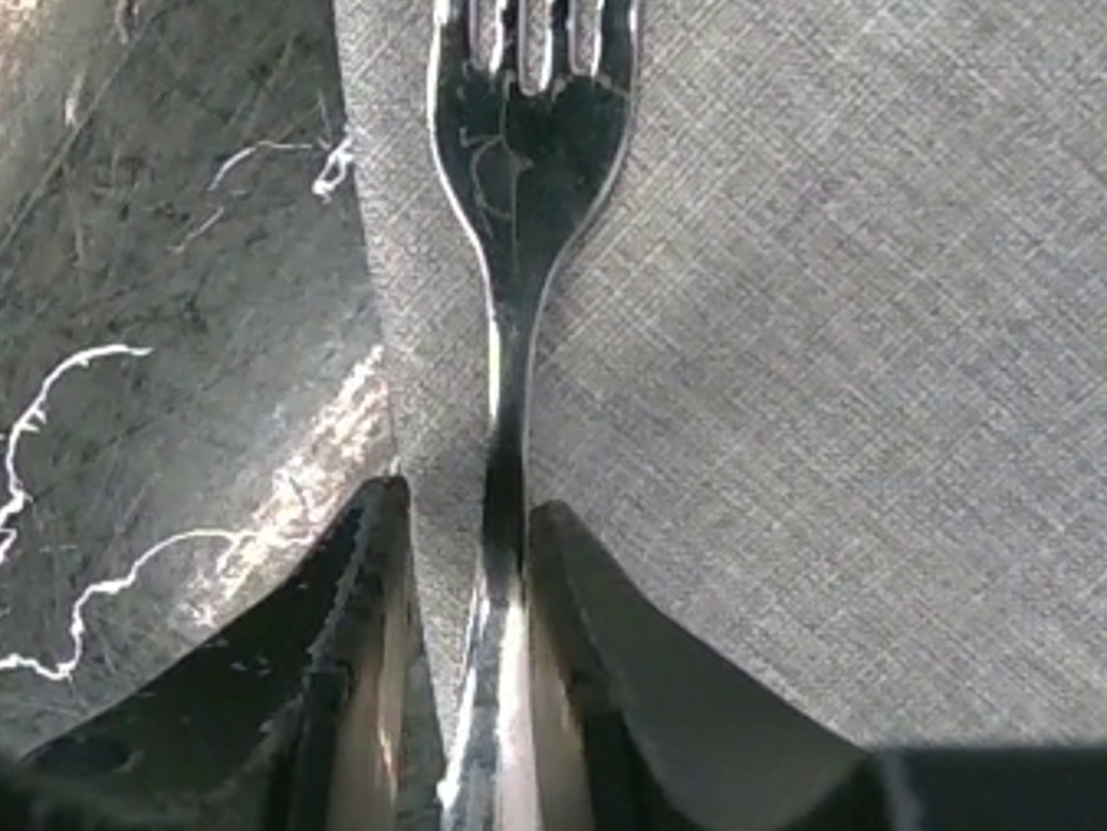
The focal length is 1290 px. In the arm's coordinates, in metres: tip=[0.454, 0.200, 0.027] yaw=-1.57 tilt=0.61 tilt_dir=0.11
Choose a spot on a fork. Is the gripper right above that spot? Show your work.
Fork: pixel (527, 149)
Spot straight below the gripper: (463, 484)
Offset right in the image ≈ 0.009 m
Offset up in the image ≈ 0.042 m
Image right, in the arm's axes = (cos(yaw), sin(yaw)) = (cos(-1.57), sin(-1.57)) = (0.001, -1.000)
Image up, in the arm's axes = (-sin(yaw), cos(yaw)) = (1.000, 0.001)
Move = offset right × image right + offset up × image up = 0.009 × (0.001, -1.000) + 0.042 × (1.000, 0.001) = (0.042, -0.009) m
Goal = tip + move = (0.454, 0.200) + (0.042, -0.009) = (0.496, 0.191) m
Length of the move = √(0.042² + (-0.009)²) = 0.043 m
Lined up (within 0.02 m)? 0.043 ≥ 0.02, so no
